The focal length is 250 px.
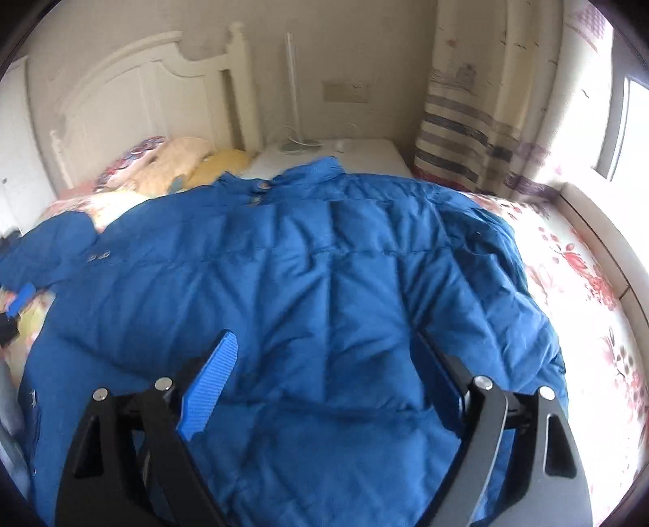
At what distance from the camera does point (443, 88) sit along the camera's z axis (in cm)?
51.9

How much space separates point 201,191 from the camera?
310mm

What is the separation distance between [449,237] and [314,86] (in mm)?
903

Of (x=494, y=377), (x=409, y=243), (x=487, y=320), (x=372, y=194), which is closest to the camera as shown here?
(x=494, y=377)

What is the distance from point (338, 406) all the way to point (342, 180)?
246 mm

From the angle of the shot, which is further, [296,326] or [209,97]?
[209,97]

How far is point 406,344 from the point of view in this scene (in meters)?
0.14

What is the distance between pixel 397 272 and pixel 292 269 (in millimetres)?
78

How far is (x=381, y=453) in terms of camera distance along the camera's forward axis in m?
0.10

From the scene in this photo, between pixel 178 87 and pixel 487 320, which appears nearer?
pixel 487 320

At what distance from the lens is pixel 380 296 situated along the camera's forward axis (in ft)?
0.54

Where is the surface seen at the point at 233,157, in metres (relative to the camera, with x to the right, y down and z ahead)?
(-0.352, -0.427, 0.867)

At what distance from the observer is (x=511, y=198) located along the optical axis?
1.073 ft

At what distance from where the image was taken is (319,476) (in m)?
0.09

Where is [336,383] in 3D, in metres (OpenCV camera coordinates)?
(0.007, 0.063, 0.125)

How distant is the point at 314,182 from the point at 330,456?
266mm

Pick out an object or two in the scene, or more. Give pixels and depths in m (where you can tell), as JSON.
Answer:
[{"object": "striped curtain", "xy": [467, 134], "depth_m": 0.552}, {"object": "white bedside stand", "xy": [365, 150], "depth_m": 0.821}, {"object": "large blue quilted puffer jacket", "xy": [308, 284], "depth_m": 0.177}, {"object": "floral bedspread", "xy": [584, 284]}, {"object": "white wooden headboard", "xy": [134, 93]}]

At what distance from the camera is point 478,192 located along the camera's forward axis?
0.53 m
